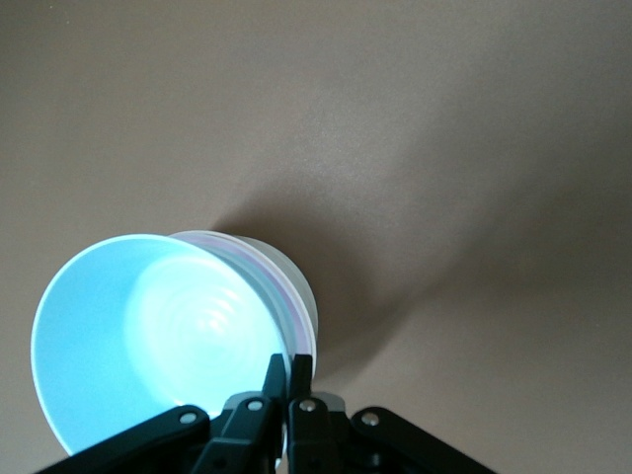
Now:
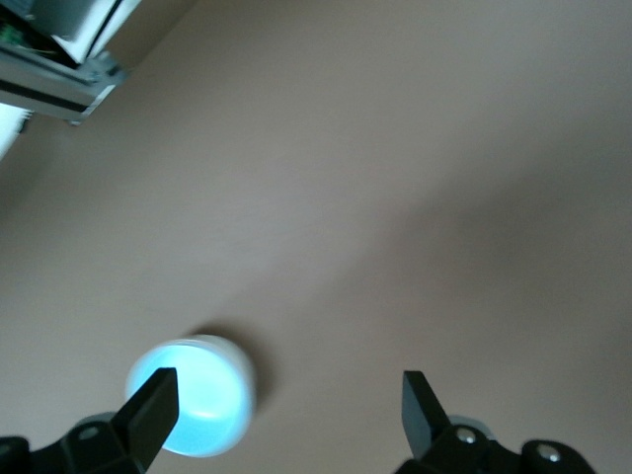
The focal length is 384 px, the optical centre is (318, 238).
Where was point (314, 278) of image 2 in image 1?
[417, 77]
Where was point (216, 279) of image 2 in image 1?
[231, 131]
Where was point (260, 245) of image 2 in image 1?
[298, 39]
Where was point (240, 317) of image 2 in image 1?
[284, 193]
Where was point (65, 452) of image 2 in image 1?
on the gripper
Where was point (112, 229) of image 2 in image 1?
[58, 90]
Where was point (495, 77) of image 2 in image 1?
out of view
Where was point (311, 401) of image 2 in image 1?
[446, 337]
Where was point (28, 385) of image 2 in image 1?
[5, 364]
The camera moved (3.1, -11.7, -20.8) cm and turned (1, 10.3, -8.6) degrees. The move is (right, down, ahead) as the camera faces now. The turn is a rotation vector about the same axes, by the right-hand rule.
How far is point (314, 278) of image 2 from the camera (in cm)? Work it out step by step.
Same point in image 1: (417, 77)
Lens distortion: small
With the camera's turn undone = (417, 77) rotated by (-1, -10.3, 8.6) degrees = (367, 101)
Parallax in y = 101 - 278 = -177 px
Pixels from centre = 101 - 238 = -137 px
Depth = (focal length * move down - pixels from centre * move ahead) / parallax = (384 * (-11.7) - (-137) * (-20.8)) / (-177) = (-4492.8 - 2849.6) / (-177) = -7342.4 / (-177) = 41.5 cm
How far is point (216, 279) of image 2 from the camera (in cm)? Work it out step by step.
Same point in image 1: (231, 131)
Lens distortion: small
With the camera's turn undone = (231, 131) rotated by (-1, -10.3, 8.6) degrees = (173, 115)
Parallax in y = 115 - 279 = -164 px
Pixels from centre = 115 - 238 = -123 px
Depth = (focal length * move down - pixels from centre * move ahead) / parallax = (384 * (-11.7) - (-123) * (-20.8)) / (-164) = (-4492.8 - 2558.4) / (-164) = -7051.2 / (-164) = 43.0 cm
